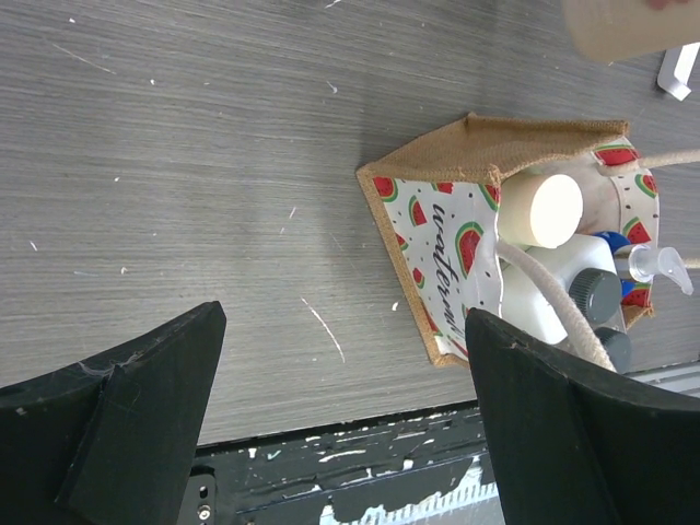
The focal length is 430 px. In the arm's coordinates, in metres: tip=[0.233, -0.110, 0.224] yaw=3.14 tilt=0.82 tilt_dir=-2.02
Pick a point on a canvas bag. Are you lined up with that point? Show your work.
Canvas bag: at (433, 190)
Where the gripper would land, going straight down: (233, 245)
Gap right in the image ≈ 0.131 m
Gap up in the image ≈ 0.045 m
Image right, in the arm's axes = (cos(yaw), sin(yaw)) = (cos(3.14), sin(3.14)) = (-1.000, 0.002)
Image up, in the arm's axes = (-sin(yaw), cos(yaw)) = (-0.002, -1.000)
Move = gap right · image right + gap up · image up = 0.131 · (-1.000, 0.002) + 0.045 · (-0.002, -1.000) = (-0.131, -0.045) m
Goal = tip + move = (0.233, -0.110) + (-0.131, -0.045) = (0.102, -0.155) m
Distance to move = √((-0.131)² + (-0.045)²) = 0.139 m
Lined up (within 0.02 m)? 0.139 ≥ 0.02, so no
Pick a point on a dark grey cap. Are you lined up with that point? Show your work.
Dark grey cap: at (596, 289)
Where the gripper would land, going straight down: (233, 245)
Gap right in the image ≈ 0.188 m
Gap up in the image ≈ -0.015 m
Image right, in the arm's axes = (cos(yaw), sin(yaw)) = (cos(3.14), sin(3.14)) = (-1.000, 0.002)
Image up, in the arm's axes = (-sin(yaw), cos(yaw)) = (-0.002, -1.000)
Move = gap right · image right + gap up · image up = 0.188 · (-1.000, 0.002) + (-0.015) · (-0.002, -1.000) = (-0.188, 0.015) m
Goal = tip + move = (0.233, -0.110) + (-0.188, 0.015) = (0.045, -0.095) m
Distance to move = √((-0.188)² + 0.015²) = 0.189 m
Lined up (within 0.02 m)? 0.189 ≥ 0.02, so no
